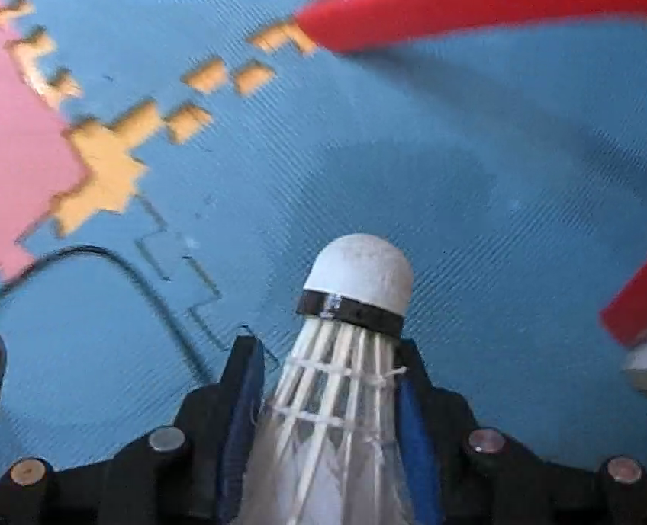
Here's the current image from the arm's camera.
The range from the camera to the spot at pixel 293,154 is 31 cm.
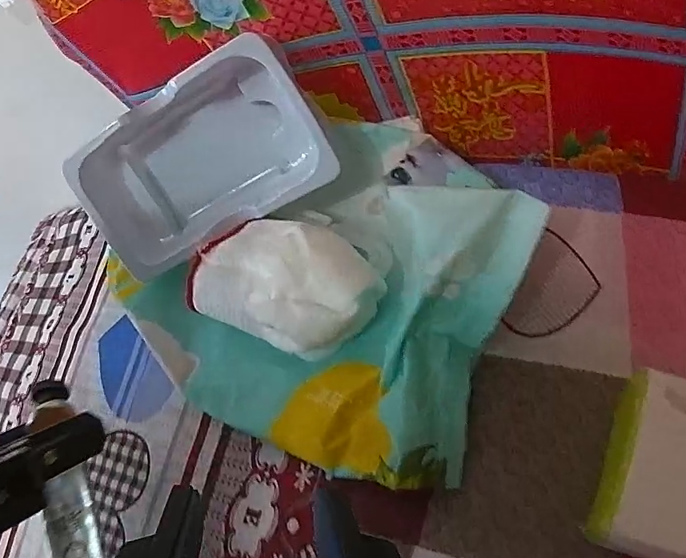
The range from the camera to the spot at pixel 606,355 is 18 cm.
